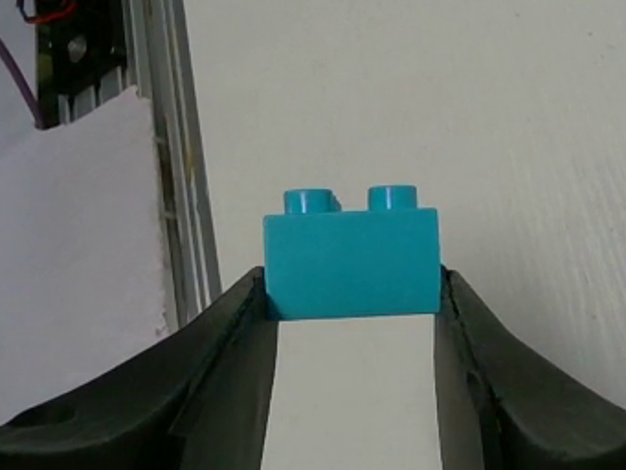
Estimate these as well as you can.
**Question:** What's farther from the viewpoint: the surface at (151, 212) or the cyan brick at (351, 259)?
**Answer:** the surface at (151, 212)

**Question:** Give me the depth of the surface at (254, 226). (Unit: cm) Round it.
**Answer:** 40 centimeters

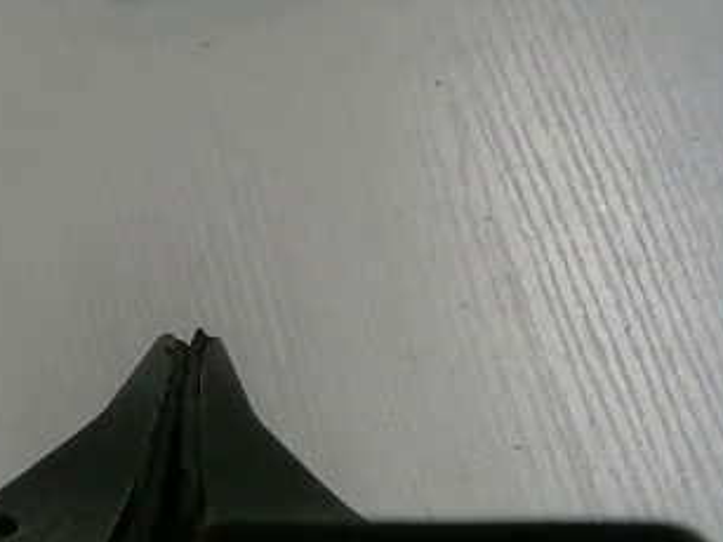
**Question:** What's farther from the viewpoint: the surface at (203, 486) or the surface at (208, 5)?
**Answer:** the surface at (208, 5)

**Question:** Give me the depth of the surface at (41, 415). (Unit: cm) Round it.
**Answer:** 27 centimeters

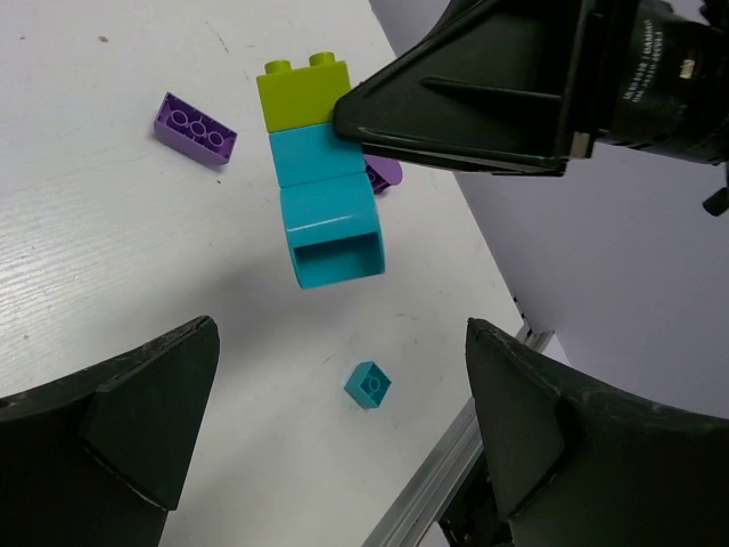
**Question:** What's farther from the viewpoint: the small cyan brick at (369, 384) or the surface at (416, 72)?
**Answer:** the small cyan brick at (369, 384)

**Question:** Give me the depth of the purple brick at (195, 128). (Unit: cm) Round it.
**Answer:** 37 centimeters

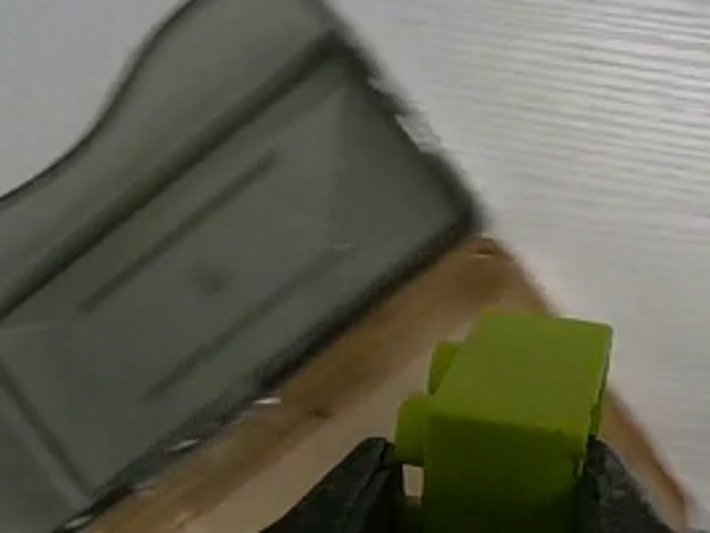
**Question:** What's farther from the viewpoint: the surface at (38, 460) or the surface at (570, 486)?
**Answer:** the surface at (38, 460)

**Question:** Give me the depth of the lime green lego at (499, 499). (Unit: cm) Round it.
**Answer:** 13 centimeters

